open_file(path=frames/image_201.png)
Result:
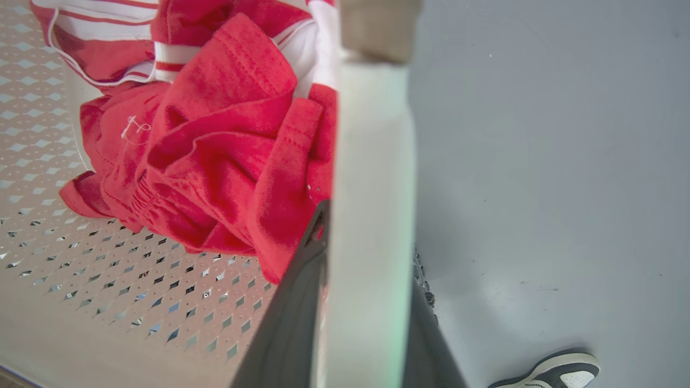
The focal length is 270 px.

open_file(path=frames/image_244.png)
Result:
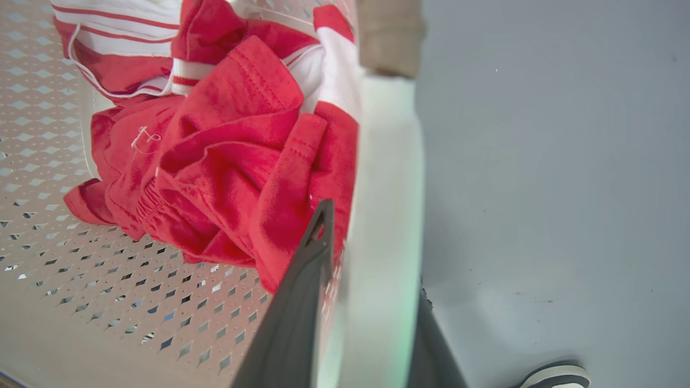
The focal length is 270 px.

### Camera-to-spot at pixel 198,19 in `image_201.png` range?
It's about 156 millimetres away.

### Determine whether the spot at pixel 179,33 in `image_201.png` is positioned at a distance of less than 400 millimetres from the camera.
Yes.

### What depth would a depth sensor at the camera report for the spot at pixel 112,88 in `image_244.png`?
Its depth is about 205 millimetres.

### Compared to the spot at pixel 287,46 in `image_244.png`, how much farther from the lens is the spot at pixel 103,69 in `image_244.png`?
28 millimetres farther.

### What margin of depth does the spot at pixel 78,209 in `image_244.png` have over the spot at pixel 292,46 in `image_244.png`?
53 millimetres behind.

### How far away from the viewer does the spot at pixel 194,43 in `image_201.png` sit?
158 millimetres, roughly.

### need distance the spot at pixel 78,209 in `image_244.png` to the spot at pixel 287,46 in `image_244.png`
Estimated: 237 millimetres.

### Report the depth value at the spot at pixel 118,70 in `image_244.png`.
About 205 millimetres.

